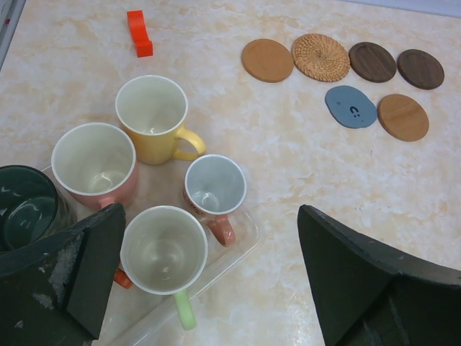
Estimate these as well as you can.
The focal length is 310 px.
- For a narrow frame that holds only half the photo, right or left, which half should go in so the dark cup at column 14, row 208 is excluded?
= right
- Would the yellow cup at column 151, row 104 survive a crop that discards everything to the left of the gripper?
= no
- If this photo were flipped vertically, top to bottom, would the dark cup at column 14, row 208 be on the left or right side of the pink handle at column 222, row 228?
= left
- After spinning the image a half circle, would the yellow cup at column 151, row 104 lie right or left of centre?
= right
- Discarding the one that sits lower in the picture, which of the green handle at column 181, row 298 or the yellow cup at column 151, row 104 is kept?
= the yellow cup
